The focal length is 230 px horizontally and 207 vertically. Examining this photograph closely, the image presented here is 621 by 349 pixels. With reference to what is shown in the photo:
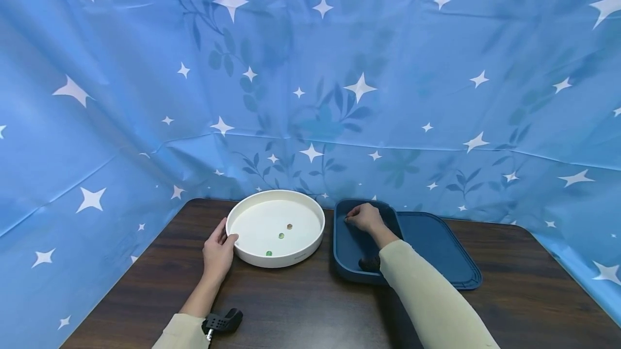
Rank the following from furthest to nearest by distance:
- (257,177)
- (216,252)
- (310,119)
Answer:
(257,177) → (310,119) → (216,252)

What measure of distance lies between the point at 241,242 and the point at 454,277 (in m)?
0.508

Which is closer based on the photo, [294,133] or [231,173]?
[294,133]

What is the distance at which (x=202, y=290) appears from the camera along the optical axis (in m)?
0.422

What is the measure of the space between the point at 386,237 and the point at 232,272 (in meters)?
0.350

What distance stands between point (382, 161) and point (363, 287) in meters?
0.324

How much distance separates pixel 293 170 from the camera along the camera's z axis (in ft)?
2.115

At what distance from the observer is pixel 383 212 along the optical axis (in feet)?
2.090

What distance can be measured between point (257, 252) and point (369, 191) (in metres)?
0.344

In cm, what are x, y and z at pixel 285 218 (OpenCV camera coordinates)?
(-5.8, 13.7, 63.4)

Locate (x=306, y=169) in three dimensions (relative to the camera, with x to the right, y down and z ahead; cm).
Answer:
(-0.1, -1.4, 63.5)

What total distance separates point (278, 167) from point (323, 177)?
131 millimetres

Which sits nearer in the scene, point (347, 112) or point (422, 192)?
point (347, 112)

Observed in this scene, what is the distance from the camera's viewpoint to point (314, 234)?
1.918 ft

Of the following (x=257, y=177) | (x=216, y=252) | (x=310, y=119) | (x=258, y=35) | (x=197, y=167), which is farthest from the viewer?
(x=257, y=177)

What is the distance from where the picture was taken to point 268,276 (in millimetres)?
509

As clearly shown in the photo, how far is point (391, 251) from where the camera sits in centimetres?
41.9

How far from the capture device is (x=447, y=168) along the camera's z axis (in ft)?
1.894

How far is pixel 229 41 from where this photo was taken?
0.448 metres

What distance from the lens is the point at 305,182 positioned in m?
0.666

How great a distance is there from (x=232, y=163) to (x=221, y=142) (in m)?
0.073

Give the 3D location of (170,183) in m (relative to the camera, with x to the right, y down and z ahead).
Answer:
(-0.370, 0.027, 0.621)

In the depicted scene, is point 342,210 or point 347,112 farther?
point 342,210
